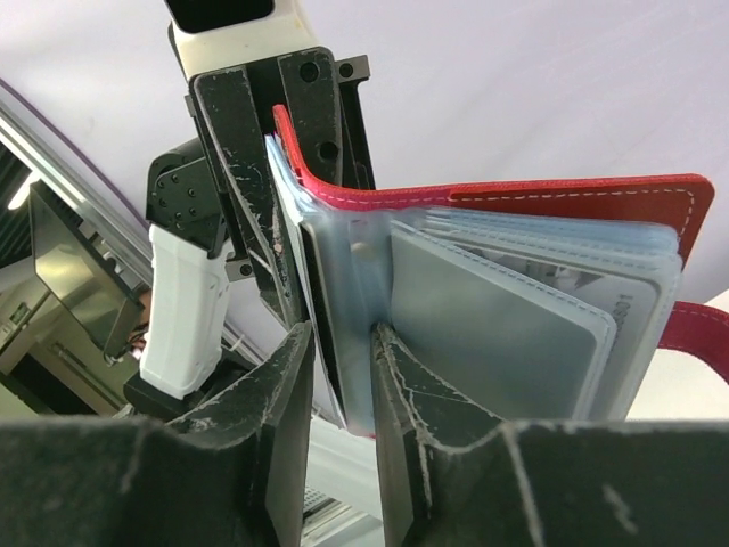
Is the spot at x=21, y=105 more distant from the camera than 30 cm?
Yes
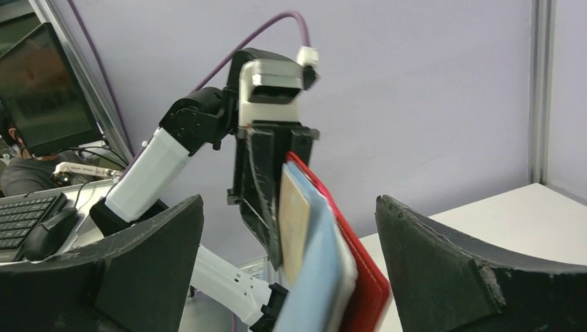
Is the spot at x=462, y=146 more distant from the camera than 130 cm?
No
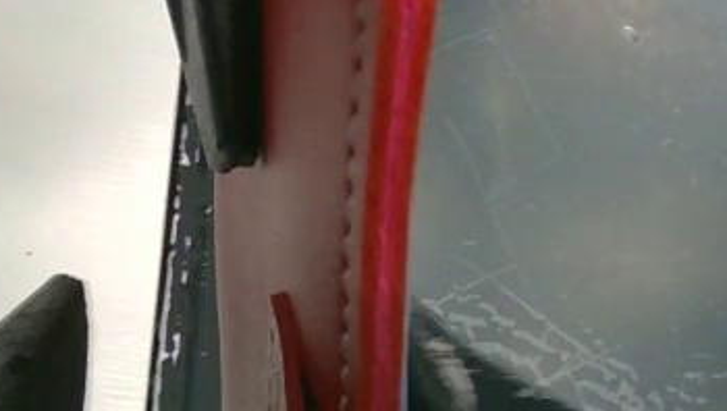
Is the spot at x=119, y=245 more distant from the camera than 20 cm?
Yes
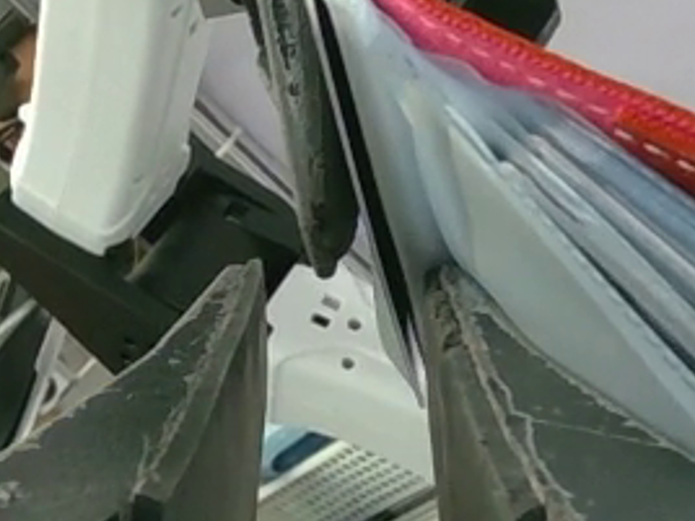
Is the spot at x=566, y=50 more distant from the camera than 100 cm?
No
